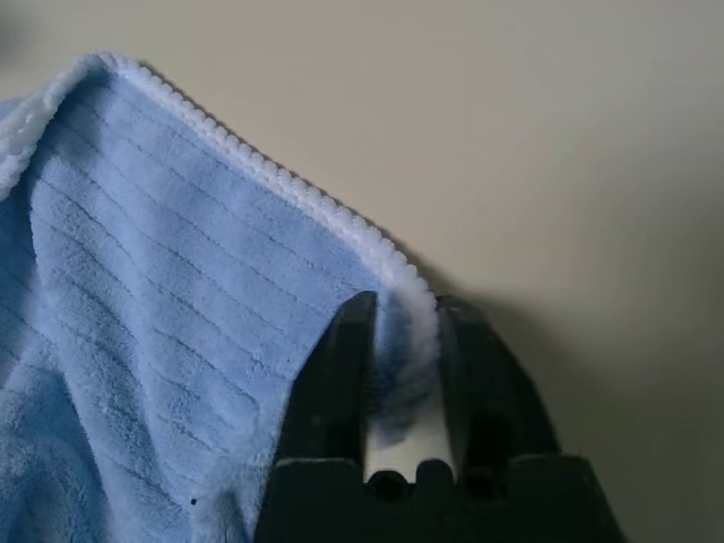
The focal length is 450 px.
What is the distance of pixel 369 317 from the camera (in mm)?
105

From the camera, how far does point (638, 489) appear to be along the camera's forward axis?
0.113 m

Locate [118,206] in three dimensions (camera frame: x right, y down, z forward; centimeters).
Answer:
(-8.8, -2.4, 16.5)

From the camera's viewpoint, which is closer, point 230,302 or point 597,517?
point 597,517

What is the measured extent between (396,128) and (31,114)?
0.472ft

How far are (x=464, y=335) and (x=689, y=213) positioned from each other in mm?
73

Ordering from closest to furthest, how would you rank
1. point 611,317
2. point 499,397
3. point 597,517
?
point 597,517, point 499,397, point 611,317

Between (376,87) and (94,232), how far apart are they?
4.57 inches

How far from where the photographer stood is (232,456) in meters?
0.133

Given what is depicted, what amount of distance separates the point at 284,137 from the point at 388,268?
6.7 centimetres

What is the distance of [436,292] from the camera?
0.136 metres

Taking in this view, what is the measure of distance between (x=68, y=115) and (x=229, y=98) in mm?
68

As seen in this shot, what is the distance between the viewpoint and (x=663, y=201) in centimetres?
12.0

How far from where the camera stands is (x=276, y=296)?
13.8 centimetres

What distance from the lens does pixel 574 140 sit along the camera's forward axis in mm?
130

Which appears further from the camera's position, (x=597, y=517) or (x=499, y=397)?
(x=499, y=397)

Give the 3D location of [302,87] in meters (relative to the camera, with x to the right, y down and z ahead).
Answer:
(-0.019, -0.067, 0.163)

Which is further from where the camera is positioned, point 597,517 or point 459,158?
point 459,158

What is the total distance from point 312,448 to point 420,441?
0.056 m

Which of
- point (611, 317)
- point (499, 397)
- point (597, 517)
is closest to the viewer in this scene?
point (597, 517)

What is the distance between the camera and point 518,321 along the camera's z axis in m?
0.127

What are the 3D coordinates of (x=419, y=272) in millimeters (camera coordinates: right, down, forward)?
(20, 0, 138)

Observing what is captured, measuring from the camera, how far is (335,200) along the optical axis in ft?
0.481
